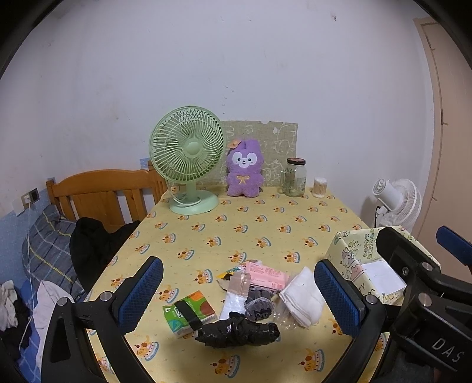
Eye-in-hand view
Which side should I shove the cotton swab tub at column 319, row 187 from, left or right, so it slides out of the frame across the more distant side edge?
Answer:
right
Suppose a calibration error shifted a marker from the green tissue pack at column 190, row 312 to the pink pack at column 265, row 277. In which direction is the shift, right or left?
Answer:
right
When the green fan is pulled away from the grey sock at column 259, row 306, which side of the green fan goes last, left or right?
Answer:
right
Is the pink pack at column 265, row 277's center x pixel coordinate greater than the green tissue pack at column 190, row 312's?
Answer:
yes
When painting this scene from back to front, would the grey sock at column 259, row 306 be painted before the purple plush?
Answer:
no
